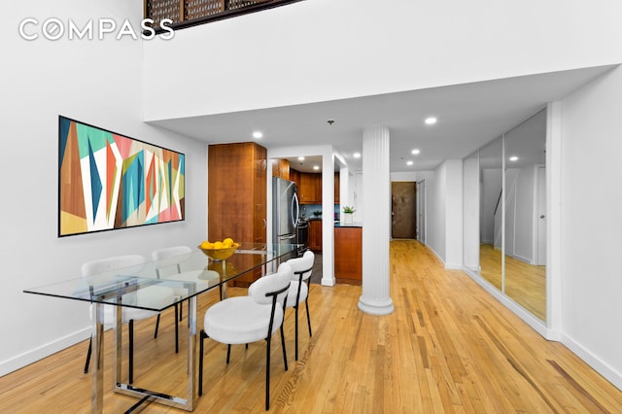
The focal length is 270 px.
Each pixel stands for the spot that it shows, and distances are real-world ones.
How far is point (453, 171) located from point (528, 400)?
14.0ft

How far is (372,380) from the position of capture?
1.90 m

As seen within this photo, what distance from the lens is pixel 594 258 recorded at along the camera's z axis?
2.10 meters

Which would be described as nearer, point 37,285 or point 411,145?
point 37,285

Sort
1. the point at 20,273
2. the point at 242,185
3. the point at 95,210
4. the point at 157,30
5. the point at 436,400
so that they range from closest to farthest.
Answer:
1. the point at 436,400
2. the point at 20,273
3. the point at 95,210
4. the point at 157,30
5. the point at 242,185

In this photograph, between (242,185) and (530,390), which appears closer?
(530,390)

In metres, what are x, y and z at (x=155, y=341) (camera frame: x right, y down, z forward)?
(-1.44, 1.25, 2.47)

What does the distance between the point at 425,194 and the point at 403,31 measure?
20.8 feet

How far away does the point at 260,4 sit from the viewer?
2582 millimetres

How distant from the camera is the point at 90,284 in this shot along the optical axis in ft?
5.33

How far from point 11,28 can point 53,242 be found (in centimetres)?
166

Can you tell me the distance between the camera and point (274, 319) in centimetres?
174

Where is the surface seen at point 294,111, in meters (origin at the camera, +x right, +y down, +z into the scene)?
(-0.17, -0.99, 2.74)

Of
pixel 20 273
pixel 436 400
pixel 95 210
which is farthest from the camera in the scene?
pixel 95 210

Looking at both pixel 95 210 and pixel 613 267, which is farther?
pixel 95 210

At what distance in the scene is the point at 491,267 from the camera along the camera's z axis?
385 cm

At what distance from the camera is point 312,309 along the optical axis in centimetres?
322

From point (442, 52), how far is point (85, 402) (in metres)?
3.56

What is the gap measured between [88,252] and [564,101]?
4.65m

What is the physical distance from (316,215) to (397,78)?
5.51 m

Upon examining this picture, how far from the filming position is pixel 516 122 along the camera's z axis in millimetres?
3082

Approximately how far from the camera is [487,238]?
394cm

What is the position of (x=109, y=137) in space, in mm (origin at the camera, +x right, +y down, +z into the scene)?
(-1992, -687, 2631)
